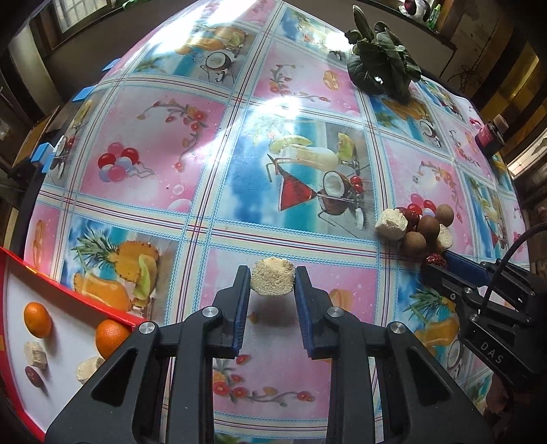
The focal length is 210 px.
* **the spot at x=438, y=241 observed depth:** 14.3 centimeters.
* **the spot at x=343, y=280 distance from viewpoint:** 14.2 centimeters.
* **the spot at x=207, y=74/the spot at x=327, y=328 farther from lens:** The spot at x=207, y=74.
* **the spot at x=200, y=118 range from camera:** 18.1 centimeters.
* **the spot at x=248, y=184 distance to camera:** 16.5 centimeters.
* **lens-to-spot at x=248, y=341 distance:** 12.5 centimeters.
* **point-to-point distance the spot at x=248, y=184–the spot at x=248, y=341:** 11.8 centimeters.
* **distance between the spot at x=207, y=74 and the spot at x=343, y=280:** 24.2 centimeters.
